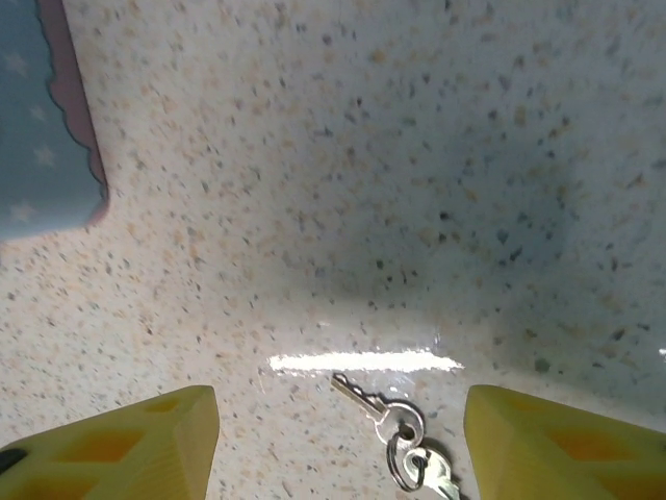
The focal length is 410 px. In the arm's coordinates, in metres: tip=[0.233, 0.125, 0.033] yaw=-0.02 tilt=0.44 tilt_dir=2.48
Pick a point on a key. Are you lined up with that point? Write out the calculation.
Key: at (364, 398)
Where the gripper would land: (372, 358)
Gap right in the image ≈ -0.002 m
Gap up in the image ≈ -0.013 m
Image right, in the arm's axes = (cos(yaw), sin(yaw)) = (cos(-0.02), sin(-0.02)) = (1.000, -0.020)
Image up, in the arm's axes = (-sin(yaw), cos(yaw)) = (0.020, 1.000)
Move = gap right × image right + gap up × image up = -0.002 × (1.000, -0.020) + (-0.013) × (0.020, 1.000) = (-0.002, -0.013) m
Goal = tip + move = (0.233, 0.125) + (-0.002, -0.013) = (0.231, 0.112) m
Length of the move = √((-0.002)² + (-0.013)²) = 0.013 m
Lined up (within 0.02 m)? 0.013 < 0.02, so yes
